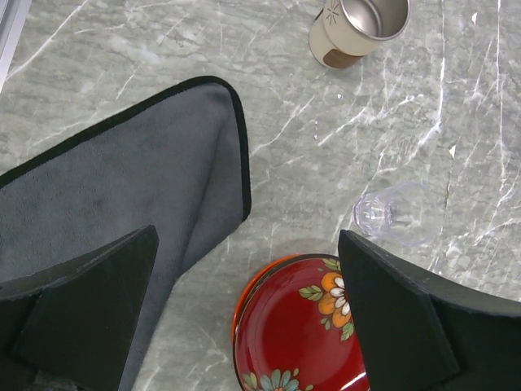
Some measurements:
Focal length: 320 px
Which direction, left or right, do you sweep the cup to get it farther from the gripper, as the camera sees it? right
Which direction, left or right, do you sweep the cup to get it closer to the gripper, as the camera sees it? left
